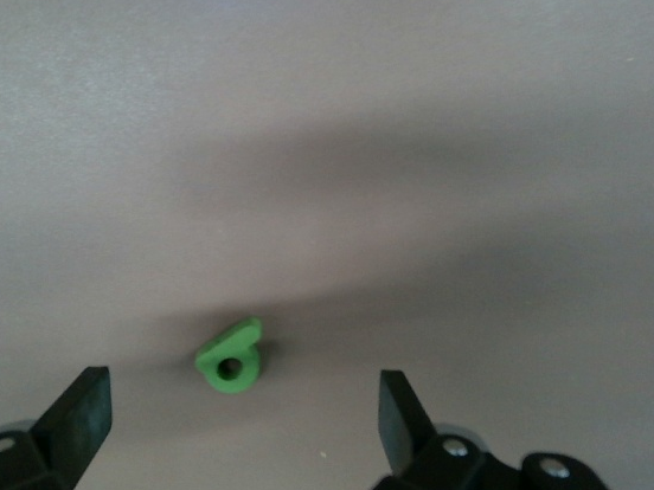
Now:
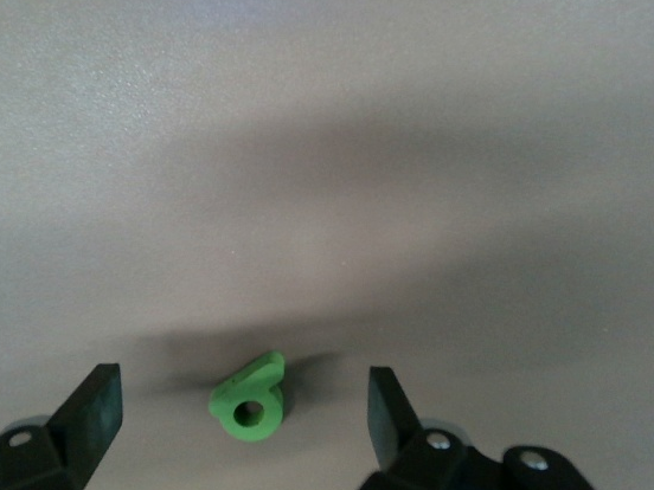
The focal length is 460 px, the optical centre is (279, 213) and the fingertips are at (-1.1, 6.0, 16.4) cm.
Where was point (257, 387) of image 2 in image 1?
[238, 346]
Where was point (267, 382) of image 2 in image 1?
[246, 342]
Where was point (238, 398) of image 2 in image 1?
[221, 356]
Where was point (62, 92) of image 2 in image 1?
[76, 90]
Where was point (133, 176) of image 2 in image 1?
[136, 164]
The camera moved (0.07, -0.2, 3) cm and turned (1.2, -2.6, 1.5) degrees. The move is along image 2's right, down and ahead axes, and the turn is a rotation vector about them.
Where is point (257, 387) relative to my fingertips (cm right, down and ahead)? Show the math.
In image 1: (238, 346)
Lens distortion: small
Without the rotation = (238, 346) rotated by (-1.2, 2.6, -1.5) degrees = (262, 357)
Parallax in y = 357 - 387 = -30 px
Pixels from centre = 357 - 213 = 144 px
Depth = (focal length · move down - pixels from centre · move ahead) / parallax = (460 · (-0.2) - 144 · 3) / (-30) = (-92 - 432) / (-30) = -524 / (-30) = 17.5 cm
Right of the camera = (x - centre x) · depth / focal length = (257 - 279) · 17.5 / 460 = -0.8 cm
Down from the camera = (y - centre y) · depth / focal length = (387 - 213) · 17.5 / 460 = 6.6 cm
From the fingertips = (right, down, depth) - fingertips = (-0.8, 6.6, 17.5) - (-1.1, 6.0, 16.4) = (0.3, 0.6, 1.1) cm
Would closing now pinch that exact spot? maybe
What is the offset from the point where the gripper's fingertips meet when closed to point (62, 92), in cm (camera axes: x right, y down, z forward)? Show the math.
In image 1: (76, 90)
Lens distortion: small
Without the rotation = (76, 90) rotated by (-1.2, 2.6, -1.5) degrees = (99, 107)
Parallax in x = 99 - 62 = 37 px
Pixels from centre = 99 - 279 = -180 px
Depth = (focal length · move right - pixels from centre · move ahead) / parallax = (460 · 0.07 - (-180) · 3) / 37 = (32.2 - (-540)) / 37 = 572.2 / 37 = 15.5 cm
Right of the camera = (x - centre x) · depth / focal length = (62 - 279) · 15.5 / 460 = -7.3 cm
Down from the camera = (y - centre y) · depth / focal length = (92 - 213) · 15.5 / 460 = -4.1 cm
From the fingertips = (right, down, depth) - fingertips = (-7.3, -4.1, 15.5) - (-1.1, 6.0, 16.4) = (-6.2, -10.1, -0.9) cm
Would closing now pinch that exact spot? no
